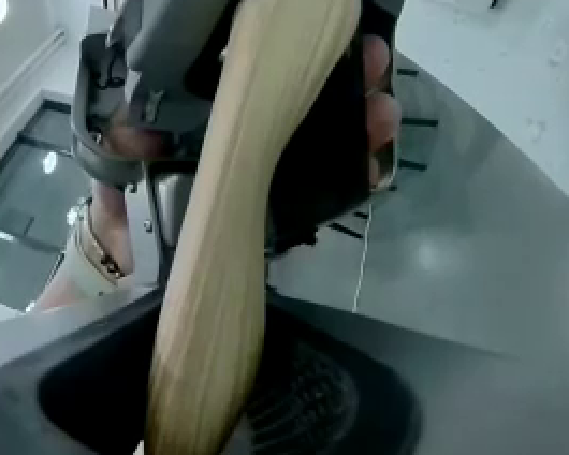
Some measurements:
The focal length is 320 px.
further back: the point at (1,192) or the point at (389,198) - The point at (1,192)
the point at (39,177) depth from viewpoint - 4.31 m
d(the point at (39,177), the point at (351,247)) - 4.86 m
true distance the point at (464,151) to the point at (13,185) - 5.74 m
